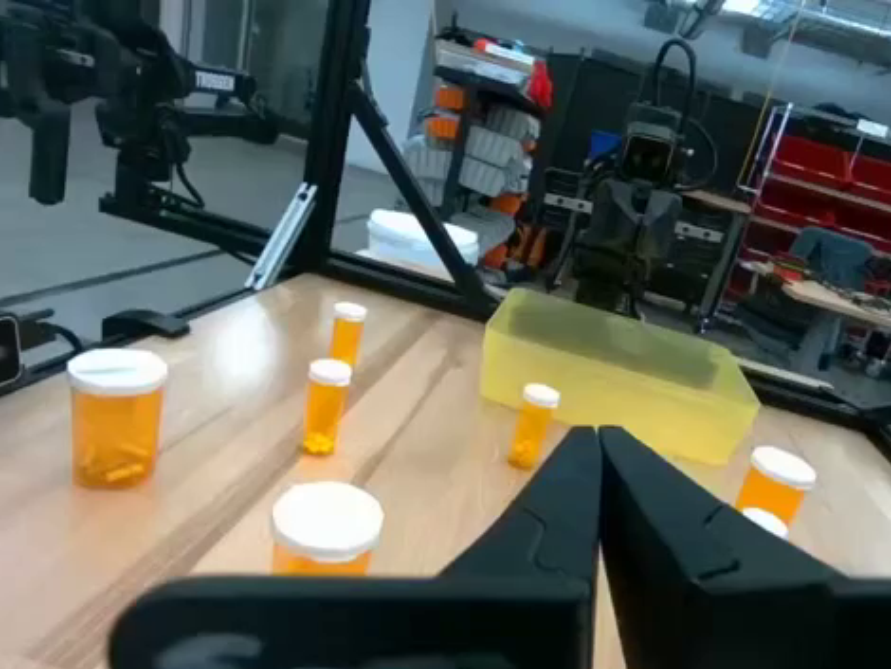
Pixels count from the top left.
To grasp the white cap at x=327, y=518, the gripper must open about 1.7 inches.
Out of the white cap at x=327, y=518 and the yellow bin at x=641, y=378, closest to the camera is the white cap.
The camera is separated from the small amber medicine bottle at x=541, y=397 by 17.6 inches.
